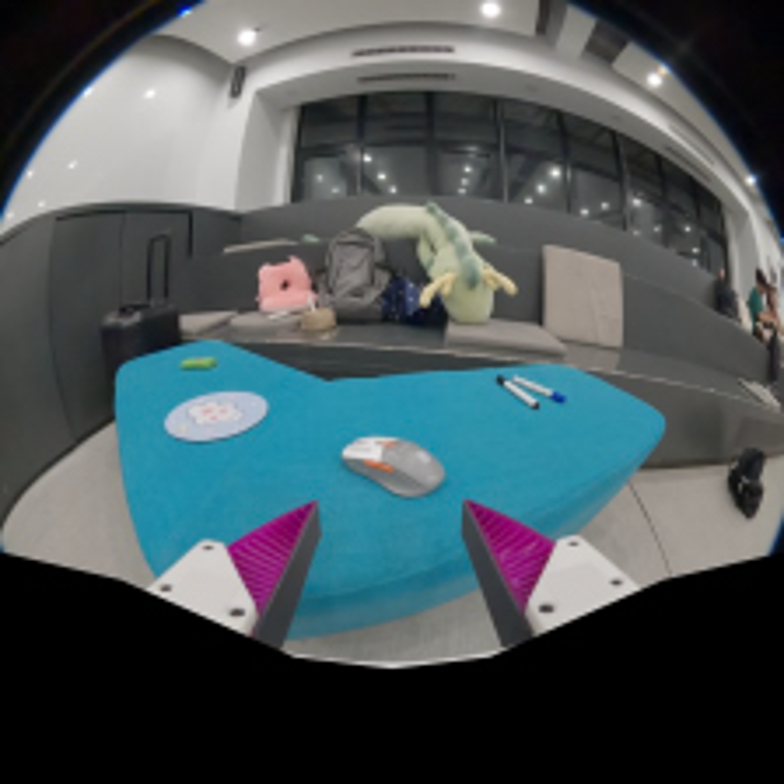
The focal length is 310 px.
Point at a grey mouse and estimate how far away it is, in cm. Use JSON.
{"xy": [407, 470], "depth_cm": 33.4}
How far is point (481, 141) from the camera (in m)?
2.205
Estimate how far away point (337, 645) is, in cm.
45.9
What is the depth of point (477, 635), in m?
0.475
